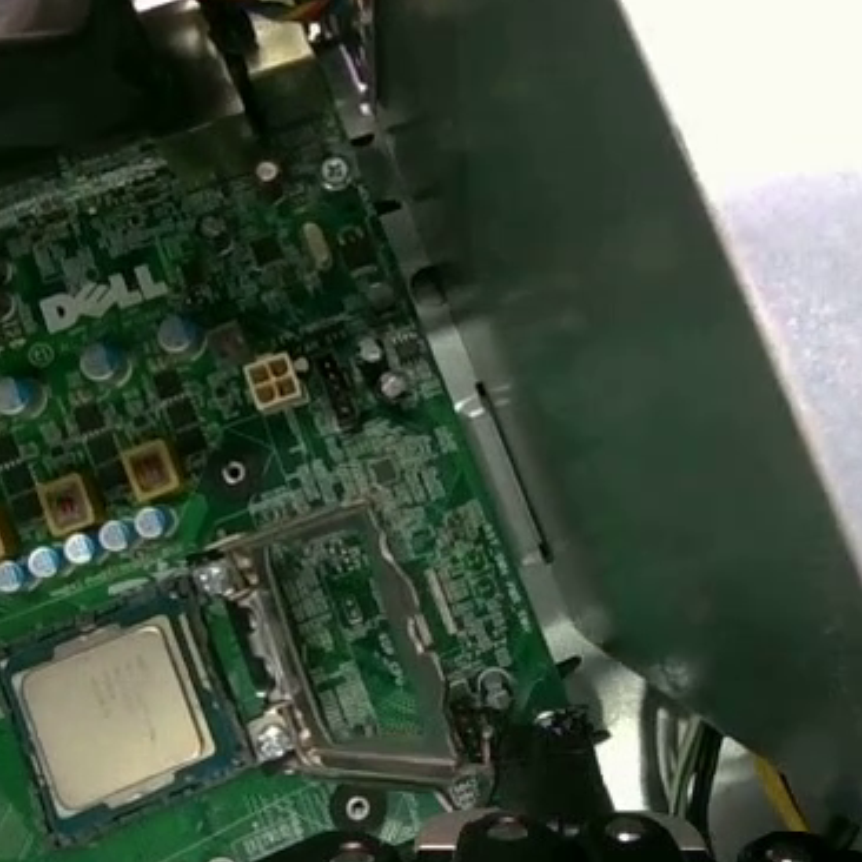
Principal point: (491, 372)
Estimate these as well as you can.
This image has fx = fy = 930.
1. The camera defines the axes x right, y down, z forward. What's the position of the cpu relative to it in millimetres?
[-76, 70, 188]
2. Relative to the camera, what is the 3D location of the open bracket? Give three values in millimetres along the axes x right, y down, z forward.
[-30, 59, 200]
